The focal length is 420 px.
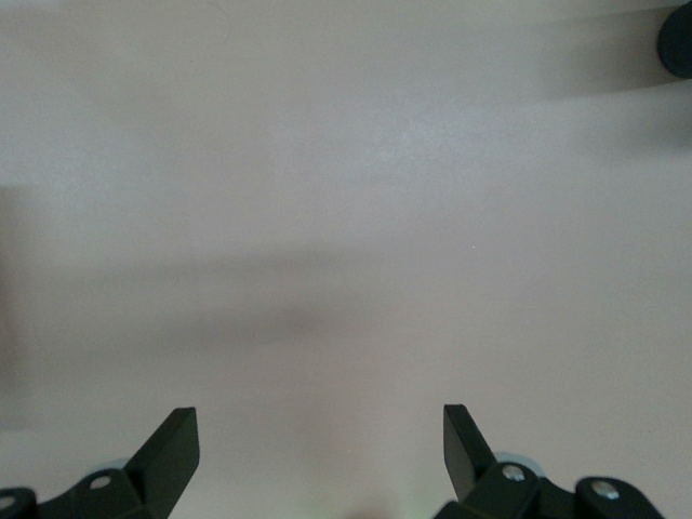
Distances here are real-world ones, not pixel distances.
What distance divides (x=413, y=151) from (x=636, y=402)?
516 millimetres

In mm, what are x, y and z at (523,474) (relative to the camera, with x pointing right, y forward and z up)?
(44, 104, -54)

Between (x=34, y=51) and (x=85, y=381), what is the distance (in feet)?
1.600

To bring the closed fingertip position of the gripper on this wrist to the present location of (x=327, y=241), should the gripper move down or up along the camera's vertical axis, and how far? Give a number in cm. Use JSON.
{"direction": "up", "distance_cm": 8.8}

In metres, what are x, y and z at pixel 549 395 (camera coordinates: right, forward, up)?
(0.311, 0.642, -0.207)

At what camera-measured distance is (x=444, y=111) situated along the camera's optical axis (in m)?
0.575

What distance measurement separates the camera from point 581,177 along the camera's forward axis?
0.585m

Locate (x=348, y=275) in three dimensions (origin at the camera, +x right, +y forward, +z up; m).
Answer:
(0.000, 0.617, -0.021)

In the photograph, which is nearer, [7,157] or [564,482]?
[7,157]

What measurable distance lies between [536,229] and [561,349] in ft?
0.620

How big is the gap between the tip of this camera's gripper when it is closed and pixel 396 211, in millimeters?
462

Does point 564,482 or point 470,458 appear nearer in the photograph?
point 470,458

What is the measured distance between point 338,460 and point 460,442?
60.7 cm

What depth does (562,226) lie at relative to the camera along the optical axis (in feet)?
1.960

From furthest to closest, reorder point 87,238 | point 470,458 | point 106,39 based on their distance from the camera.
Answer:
point 87,238, point 106,39, point 470,458

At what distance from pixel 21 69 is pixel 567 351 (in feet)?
2.906

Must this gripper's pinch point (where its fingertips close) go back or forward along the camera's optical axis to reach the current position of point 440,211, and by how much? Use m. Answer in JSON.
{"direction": "forward", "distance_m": 0.434}

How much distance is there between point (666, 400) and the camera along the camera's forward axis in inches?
25.14

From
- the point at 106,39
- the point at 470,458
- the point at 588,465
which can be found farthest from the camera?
the point at 588,465

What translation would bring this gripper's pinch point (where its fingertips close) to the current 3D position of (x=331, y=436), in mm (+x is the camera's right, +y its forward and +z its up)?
(-17, 499, -218)

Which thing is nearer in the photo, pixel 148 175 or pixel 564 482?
pixel 148 175

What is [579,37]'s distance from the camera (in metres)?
0.554

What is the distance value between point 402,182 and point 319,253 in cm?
15.7

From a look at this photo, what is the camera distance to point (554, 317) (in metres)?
0.620

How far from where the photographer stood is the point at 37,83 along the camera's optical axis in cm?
58.1

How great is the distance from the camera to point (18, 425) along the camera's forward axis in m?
0.674

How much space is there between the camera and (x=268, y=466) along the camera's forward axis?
2.214ft
